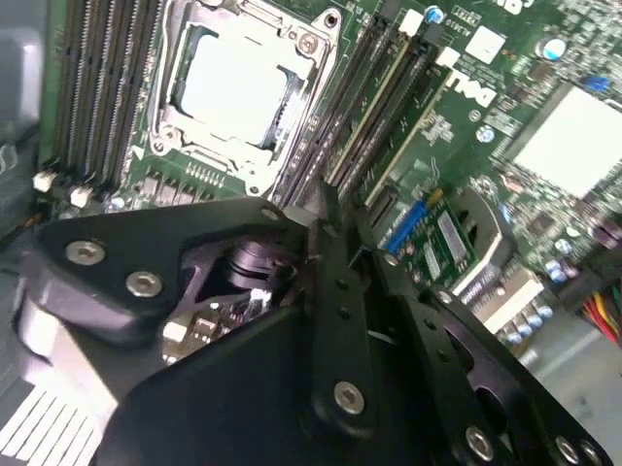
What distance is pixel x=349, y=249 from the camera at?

129 millimetres

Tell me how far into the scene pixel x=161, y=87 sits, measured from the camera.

187 millimetres

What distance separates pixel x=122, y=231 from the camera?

79 millimetres

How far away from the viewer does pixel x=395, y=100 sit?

184 millimetres

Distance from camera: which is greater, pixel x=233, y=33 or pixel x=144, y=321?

pixel x=233, y=33

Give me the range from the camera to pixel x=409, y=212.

219 millimetres

